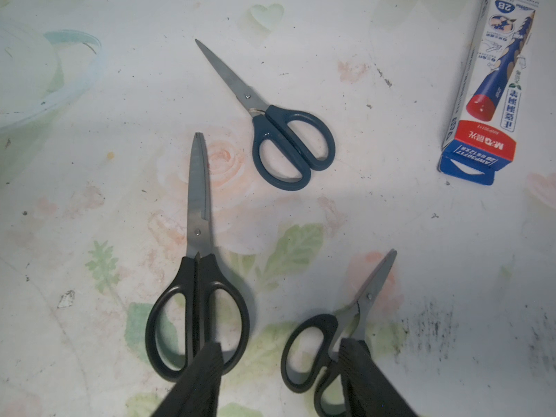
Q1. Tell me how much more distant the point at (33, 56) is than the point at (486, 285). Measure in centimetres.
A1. by 3.6 cm

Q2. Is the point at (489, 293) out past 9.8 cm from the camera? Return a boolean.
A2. true

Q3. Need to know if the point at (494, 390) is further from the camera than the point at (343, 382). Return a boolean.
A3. true

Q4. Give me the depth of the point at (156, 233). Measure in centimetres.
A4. Estimated at 17.7 cm.

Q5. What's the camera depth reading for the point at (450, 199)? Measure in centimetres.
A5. That's 19.6 cm.

